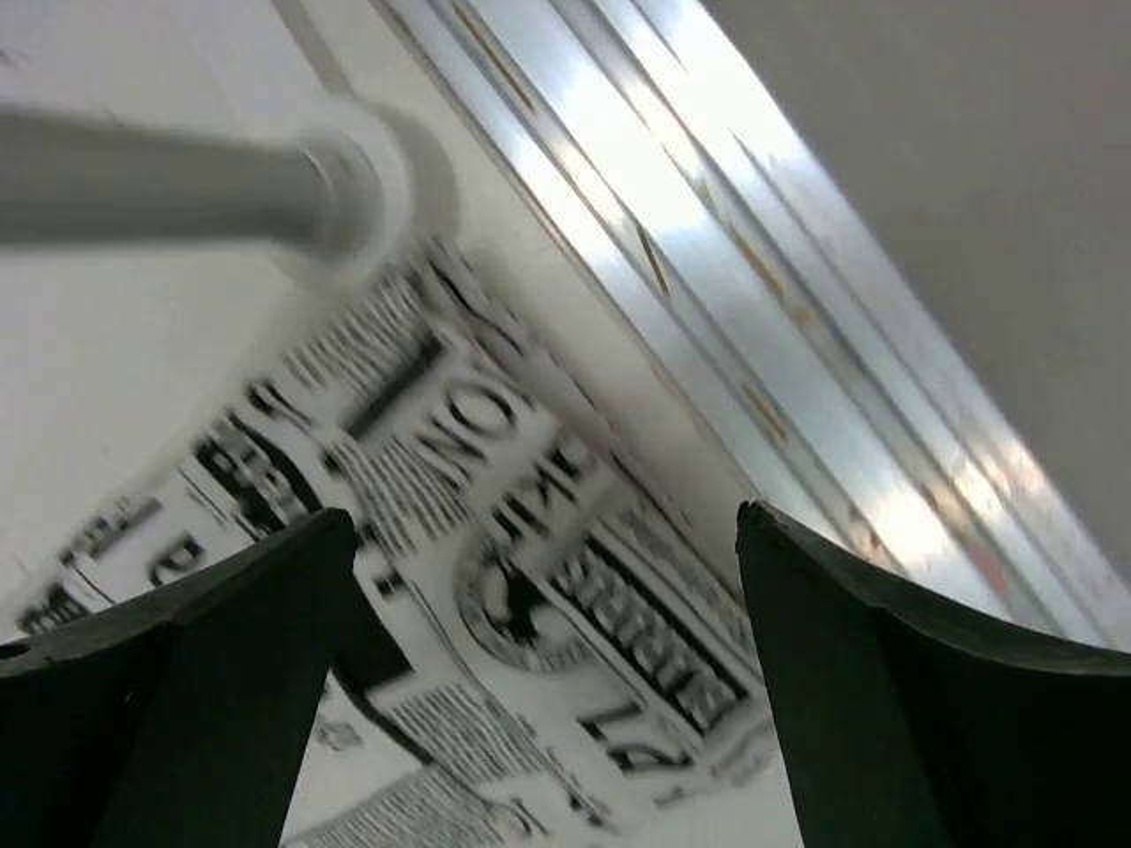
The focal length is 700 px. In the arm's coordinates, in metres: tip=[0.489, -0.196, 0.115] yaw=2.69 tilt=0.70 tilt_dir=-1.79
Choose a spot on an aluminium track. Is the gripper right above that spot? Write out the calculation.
Aluminium track: pixel (743, 265)
Going straight down, the gripper lands at: (579, 470)
Error right in the picture ≈ 0.043 m
Error up in the picture ≈ 0.055 m
Picture right, in the arm's axes = (cos(yaw), sin(yaw)) = (cos(2.69), sin(2.69)) = (-0.900, 0.436)
Picture up, in the arm's axes = (-sin(yaw), cos(yaw)) = (-0.436, -0.900)
Move = error right × picture right + error up × picture up = 0.043 × (-0.900, 0.436) + 0.055 × (-0.436, -0.900) = (-0.063, -0.031) m
Goal = tip + move = (0.489, -0.196) + (-0.063, -0.031) = (0.426, -0.227) m
Distance to move = √((-0.063)² + (-0.031)²) = 0.070 m
Lined up (within 0.02 m)? 0.070 ≥ 0.02, so no
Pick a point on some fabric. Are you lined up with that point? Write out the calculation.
Fabric: pixel (532, 585)
Going straight down, the gripper lands at: (579, 470)
Error right in the picture ≈ -0.014 m
Error up in the picture ≈ -0.033 m
Picture right, in the arm's axes = (cos(yaw), sin(yaw)) = (cos(2.69), sin(2.69)) = (-0.900, 0.436)
Picture up, in the arm's axes = (-sin(yaw), cos(yaw)) = (-0.436, -0.900)
Move = error right × picture right + error up × picture up = -0.014 × (-0.900, 0.436) + (-0.033) × (-0.436, -0.900) = (0.027, 0.024) m
Goal = tip + move = (0.489, -0.196) + (0.027, 0.024) = (0.516, -0.172) m
Distance to move = √(0.027² + 0.024²) = 0.036 m
Lined up (within 0.02 m)? 0.036 ≥ 0.02, so no
